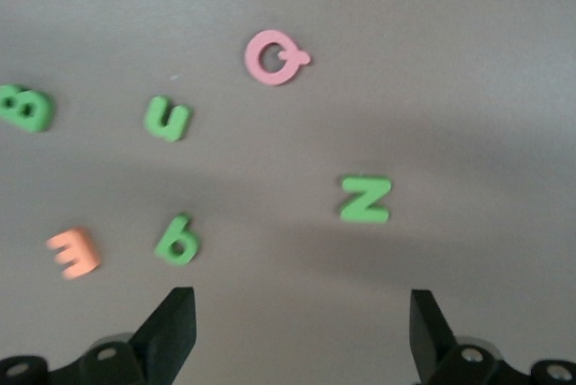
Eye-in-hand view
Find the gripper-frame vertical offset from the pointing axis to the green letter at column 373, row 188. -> Move the gripper 3.4 centimeters up.
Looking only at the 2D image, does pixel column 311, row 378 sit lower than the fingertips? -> Yep.
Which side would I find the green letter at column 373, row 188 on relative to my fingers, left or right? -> From what I can see, right.
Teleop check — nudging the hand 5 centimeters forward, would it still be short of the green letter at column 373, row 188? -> Yep.
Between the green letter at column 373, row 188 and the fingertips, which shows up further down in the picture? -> The fingertips are further down in the picture.
